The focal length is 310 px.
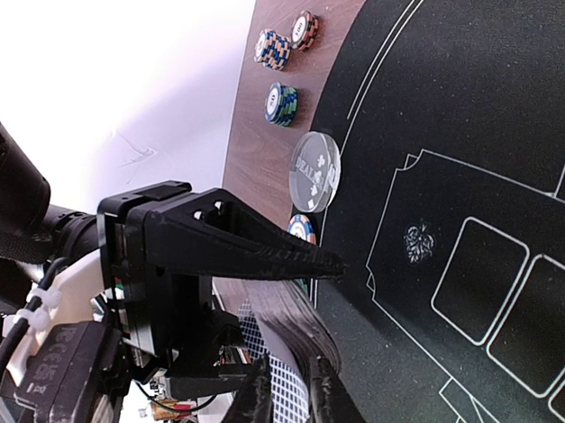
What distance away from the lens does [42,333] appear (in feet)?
0.232

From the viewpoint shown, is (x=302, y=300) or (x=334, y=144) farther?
(x=334, y=144)

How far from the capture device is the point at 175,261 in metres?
0.110

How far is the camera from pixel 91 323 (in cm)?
8.4

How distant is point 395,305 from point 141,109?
522mm

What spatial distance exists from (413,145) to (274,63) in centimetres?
21.5

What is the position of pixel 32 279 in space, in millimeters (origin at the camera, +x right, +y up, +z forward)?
(-155, -43, 143)

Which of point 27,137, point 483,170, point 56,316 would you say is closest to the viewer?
point 56,316

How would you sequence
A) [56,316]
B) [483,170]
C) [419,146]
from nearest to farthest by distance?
[56,316], [483,170], [419,146]

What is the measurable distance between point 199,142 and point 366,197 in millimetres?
446

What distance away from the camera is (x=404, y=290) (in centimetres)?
14.2

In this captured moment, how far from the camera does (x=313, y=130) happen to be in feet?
0.774

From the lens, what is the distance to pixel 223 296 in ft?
1.669

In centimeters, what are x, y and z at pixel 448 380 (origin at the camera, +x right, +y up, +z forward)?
(7.4, -7.6, 10.9)

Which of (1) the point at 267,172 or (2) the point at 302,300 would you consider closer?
(2) the point at 302,300

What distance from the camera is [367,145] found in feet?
0.576

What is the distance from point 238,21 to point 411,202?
0.515 m

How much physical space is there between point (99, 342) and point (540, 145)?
16.2 centimetres

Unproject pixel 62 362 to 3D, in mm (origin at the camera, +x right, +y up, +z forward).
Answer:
(-62, -43, 64)

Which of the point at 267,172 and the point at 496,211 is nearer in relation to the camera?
the point at 496,211

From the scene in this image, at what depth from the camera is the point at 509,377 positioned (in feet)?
0.270

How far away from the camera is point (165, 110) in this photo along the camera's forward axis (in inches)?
20.00

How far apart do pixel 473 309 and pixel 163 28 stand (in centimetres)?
58.7
